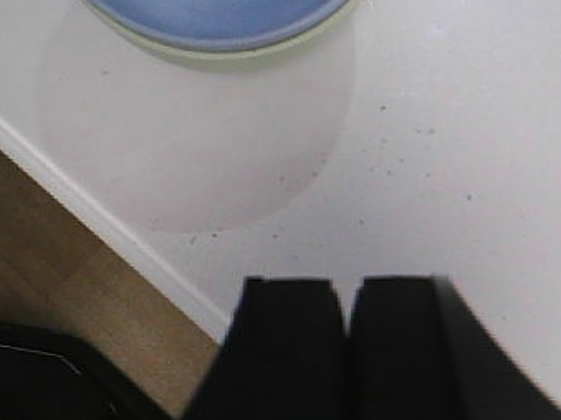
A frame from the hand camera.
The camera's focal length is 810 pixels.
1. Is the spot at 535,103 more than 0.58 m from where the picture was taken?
no
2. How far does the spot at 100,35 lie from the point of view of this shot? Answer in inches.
14.4 in
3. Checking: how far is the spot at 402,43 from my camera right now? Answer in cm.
35.9 cm
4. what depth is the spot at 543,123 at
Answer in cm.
34.7 cm
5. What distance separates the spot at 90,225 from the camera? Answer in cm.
34.5 cm
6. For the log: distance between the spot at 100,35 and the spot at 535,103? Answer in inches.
7.7 in
